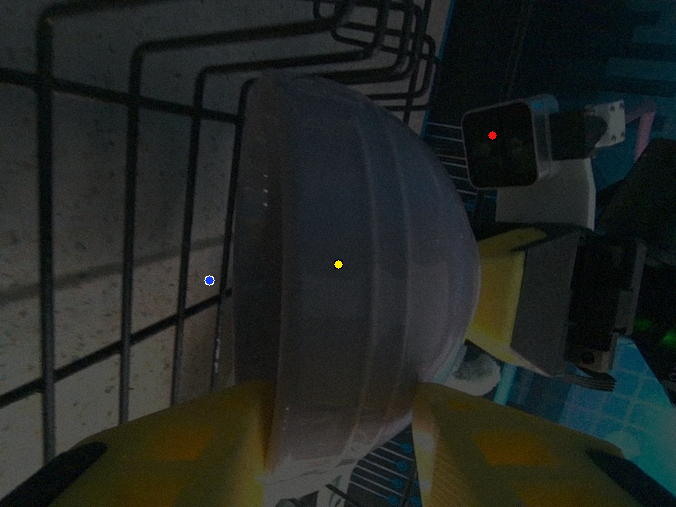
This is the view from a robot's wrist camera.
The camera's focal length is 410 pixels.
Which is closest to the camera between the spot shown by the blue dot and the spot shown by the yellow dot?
The spot shown by the yellow dot
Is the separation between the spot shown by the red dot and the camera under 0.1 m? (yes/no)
No
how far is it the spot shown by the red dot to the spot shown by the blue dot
Approximately 0.165 m
